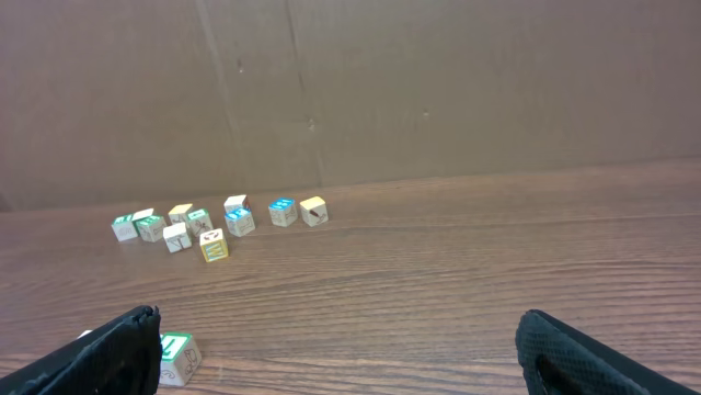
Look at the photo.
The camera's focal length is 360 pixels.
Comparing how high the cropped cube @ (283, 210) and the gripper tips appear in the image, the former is higher.
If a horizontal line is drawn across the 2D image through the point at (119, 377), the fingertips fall above it.
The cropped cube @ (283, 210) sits 17.5 in from the gripper's fingertips.
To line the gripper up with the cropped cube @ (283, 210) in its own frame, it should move 3.9 in to the left and 6.6 in down.
